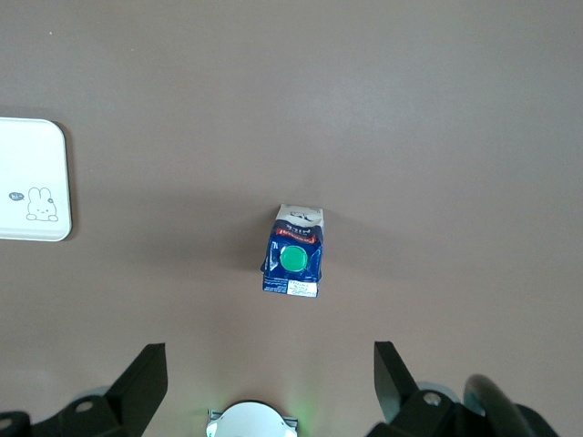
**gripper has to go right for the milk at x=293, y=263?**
Yes

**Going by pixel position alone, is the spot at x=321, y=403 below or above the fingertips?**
Below

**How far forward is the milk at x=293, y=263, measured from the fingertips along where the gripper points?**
Approx. 280 millimeters

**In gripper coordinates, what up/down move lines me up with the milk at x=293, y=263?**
Down by 28 millimeters

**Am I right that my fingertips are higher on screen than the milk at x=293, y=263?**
No

